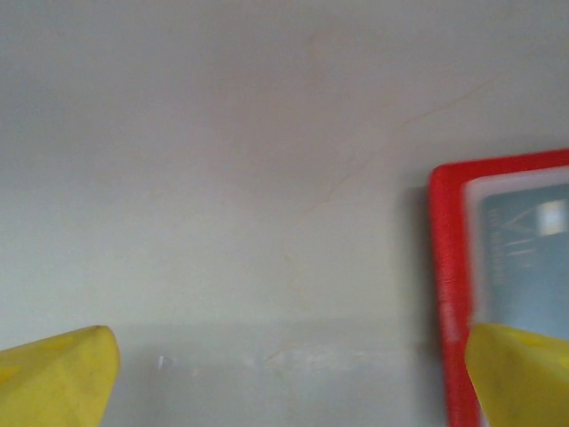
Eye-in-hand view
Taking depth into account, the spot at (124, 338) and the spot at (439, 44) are 15.8 cm apart.
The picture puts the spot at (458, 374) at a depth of 11.8 cm.
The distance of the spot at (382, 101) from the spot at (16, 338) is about 16.3 cm.
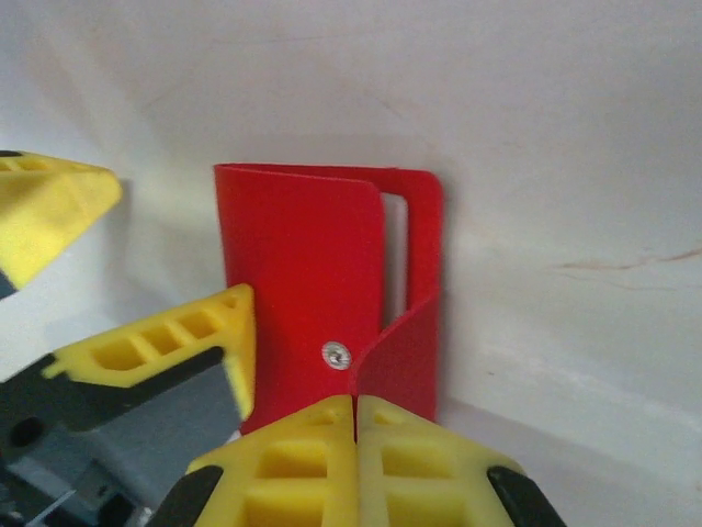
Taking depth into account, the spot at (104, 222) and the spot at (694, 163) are 23.8 cm apart.
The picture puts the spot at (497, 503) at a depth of 5.5 cm.
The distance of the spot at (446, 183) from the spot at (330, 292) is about 4.6 cm.
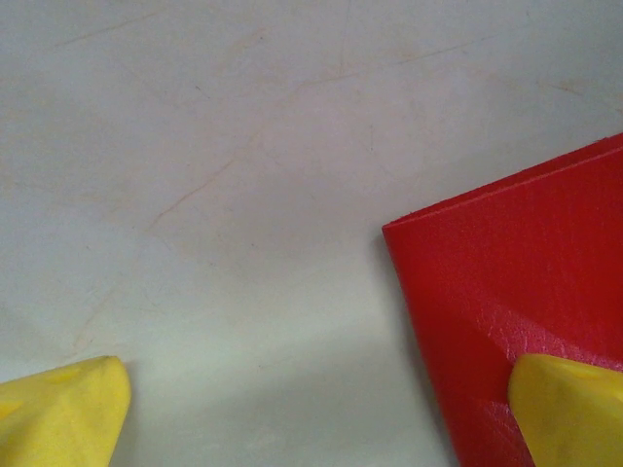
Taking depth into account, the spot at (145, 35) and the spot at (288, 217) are 5.8 cm apart.
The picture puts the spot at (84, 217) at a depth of 9.6 cm.
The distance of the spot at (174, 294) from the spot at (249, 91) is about 5.5 cm.
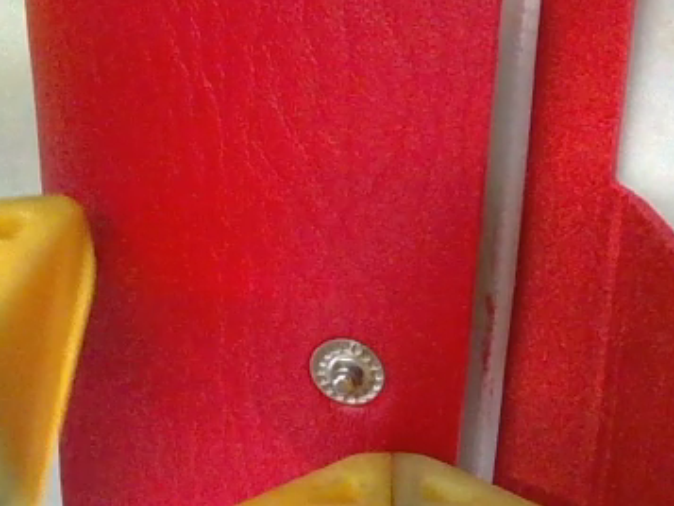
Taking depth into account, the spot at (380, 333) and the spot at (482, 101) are 3.1 cm apart.
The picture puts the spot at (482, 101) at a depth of 8.0 cm.
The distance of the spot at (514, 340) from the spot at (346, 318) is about 2.1 cm.
